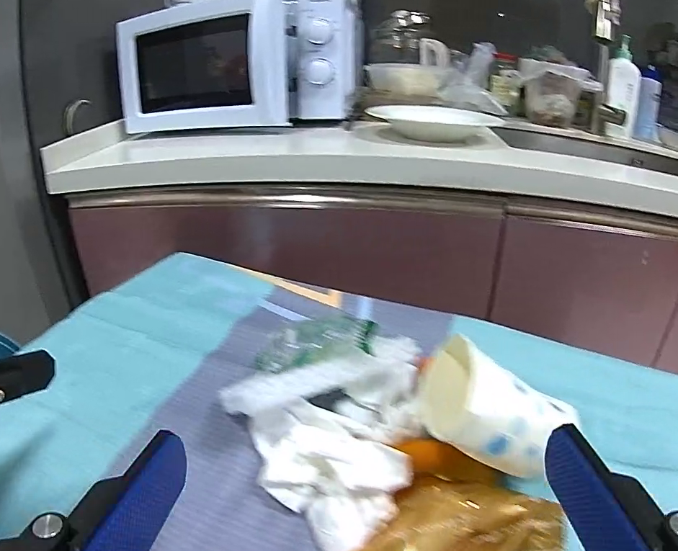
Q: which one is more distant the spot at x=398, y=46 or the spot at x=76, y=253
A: The spot at x=398, y=46
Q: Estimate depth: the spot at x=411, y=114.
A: 68.7 cm
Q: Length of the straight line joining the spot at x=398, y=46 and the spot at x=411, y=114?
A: 39.8 cm
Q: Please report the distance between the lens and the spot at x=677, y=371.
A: 64.2 cm
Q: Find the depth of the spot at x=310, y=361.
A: 25.7 cm
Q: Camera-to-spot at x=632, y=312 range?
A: 60.7 cm
